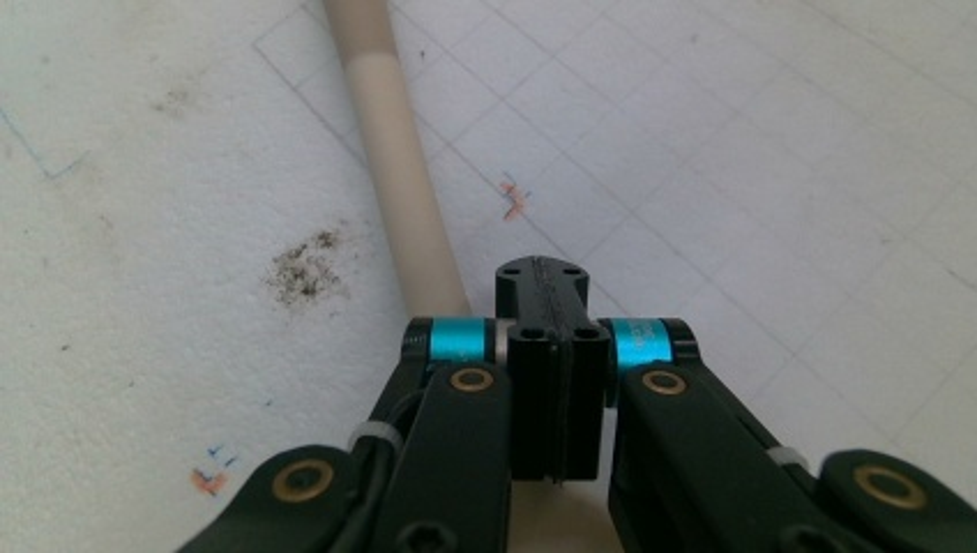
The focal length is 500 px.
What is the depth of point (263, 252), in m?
0.133
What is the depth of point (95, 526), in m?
0.118
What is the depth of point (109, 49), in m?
0.162
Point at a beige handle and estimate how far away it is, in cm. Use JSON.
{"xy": [429, 277], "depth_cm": 10.5}
